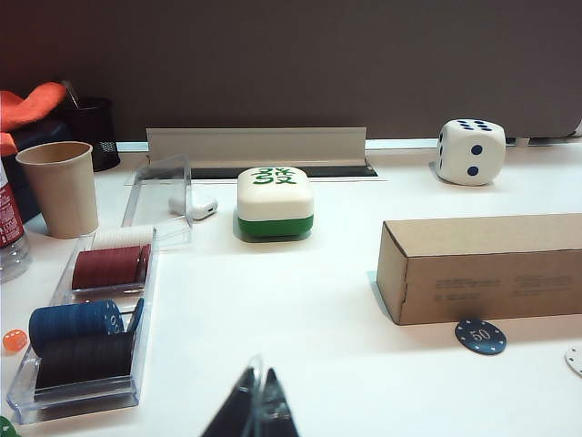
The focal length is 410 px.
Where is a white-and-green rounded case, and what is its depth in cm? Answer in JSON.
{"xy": [275, 201], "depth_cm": 44.2}
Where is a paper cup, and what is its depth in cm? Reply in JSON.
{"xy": [60, 187], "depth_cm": 43.8}
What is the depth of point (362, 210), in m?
0.540
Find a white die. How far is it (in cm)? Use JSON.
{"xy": [470, 150], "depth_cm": 59.6}
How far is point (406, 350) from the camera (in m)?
0.321
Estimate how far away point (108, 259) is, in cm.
36.2
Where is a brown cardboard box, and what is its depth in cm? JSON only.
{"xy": [486, 267], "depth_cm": 33.0}
